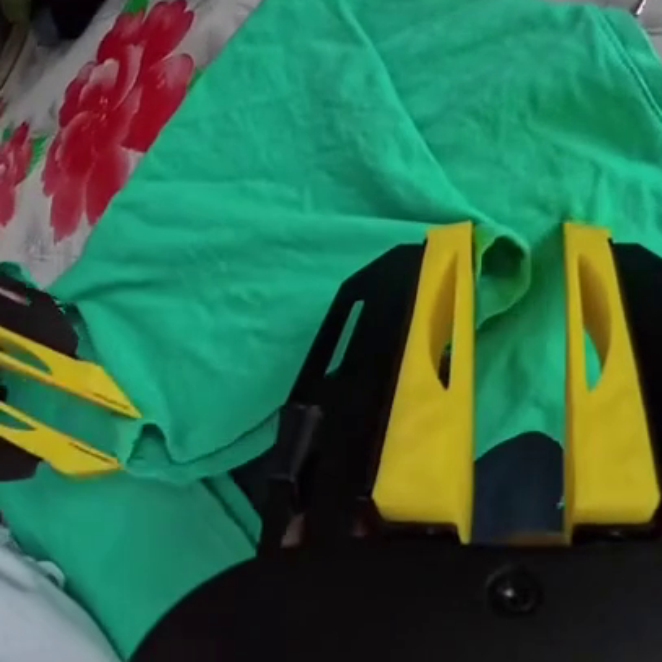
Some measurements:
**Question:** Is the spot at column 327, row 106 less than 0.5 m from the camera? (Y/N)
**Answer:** Y

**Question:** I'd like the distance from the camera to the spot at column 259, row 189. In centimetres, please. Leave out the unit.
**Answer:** 28.1

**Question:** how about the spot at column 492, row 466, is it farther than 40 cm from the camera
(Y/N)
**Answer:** N

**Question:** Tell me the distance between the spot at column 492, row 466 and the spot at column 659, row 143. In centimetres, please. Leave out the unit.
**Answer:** 18.1

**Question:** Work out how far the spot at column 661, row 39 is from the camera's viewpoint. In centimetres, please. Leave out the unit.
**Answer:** 17.1

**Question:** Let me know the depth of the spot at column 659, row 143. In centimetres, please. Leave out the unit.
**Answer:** 16.6

